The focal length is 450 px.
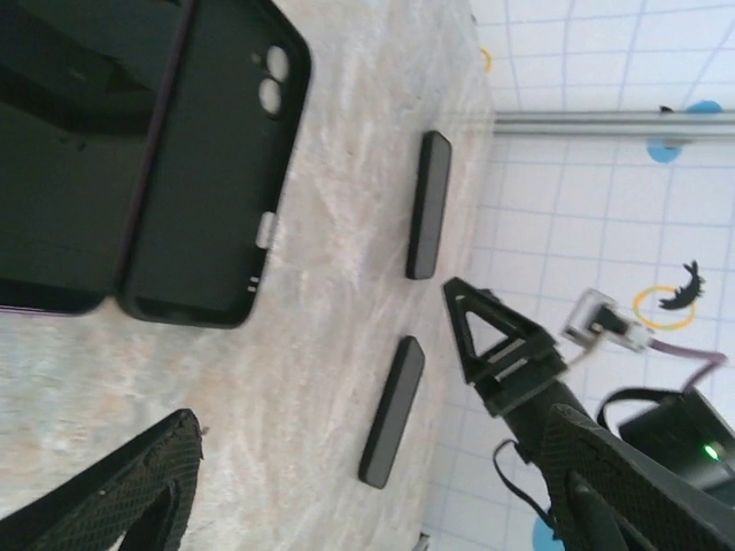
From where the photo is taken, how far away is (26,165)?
4.92 inches

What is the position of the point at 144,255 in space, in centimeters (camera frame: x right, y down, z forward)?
(-8.2, -0.8, 16.6)

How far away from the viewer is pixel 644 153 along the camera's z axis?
0.727m

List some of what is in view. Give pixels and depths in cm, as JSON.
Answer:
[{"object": "phone", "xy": [57, 150], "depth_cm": 13.1}]

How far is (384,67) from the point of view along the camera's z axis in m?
0.341

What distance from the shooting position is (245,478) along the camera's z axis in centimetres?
25.3

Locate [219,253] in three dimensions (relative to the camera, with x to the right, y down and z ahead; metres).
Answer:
(-0.066, -0.011, 0.204)

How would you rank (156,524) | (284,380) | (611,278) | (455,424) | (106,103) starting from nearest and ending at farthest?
(156,524), (106,103), (284,380), (611,278), (455,424)

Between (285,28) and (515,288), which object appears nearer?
(285,28)

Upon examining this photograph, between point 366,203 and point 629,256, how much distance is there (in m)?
0.558

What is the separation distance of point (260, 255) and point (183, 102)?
84mm

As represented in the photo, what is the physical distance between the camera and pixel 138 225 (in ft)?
0.530

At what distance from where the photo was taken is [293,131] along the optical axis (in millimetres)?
242

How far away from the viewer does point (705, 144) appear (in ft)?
2.287

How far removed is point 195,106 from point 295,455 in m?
0.225

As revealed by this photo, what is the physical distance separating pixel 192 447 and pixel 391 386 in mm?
364

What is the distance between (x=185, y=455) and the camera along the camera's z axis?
0.088m

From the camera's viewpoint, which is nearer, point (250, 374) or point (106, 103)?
point (106, 103)
